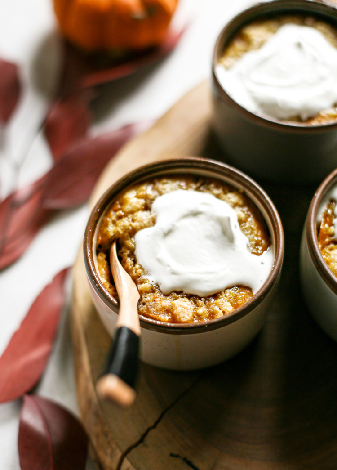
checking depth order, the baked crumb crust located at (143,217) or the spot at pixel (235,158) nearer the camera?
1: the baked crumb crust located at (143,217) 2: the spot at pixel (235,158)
1: the baked crumb crust located at (143,217)
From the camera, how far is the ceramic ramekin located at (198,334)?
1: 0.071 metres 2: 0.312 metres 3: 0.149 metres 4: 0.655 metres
2: 0.312 metres
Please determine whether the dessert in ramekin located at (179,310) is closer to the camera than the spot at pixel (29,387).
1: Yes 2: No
1: Yes
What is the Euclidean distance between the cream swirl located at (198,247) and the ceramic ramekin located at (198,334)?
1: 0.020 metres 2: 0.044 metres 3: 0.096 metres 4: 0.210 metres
2: 0.044 metres
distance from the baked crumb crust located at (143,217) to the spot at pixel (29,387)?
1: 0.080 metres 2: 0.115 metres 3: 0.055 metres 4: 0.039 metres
2: 0.115 metres
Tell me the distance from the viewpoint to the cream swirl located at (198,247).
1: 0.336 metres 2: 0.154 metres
1: 0.336 metres
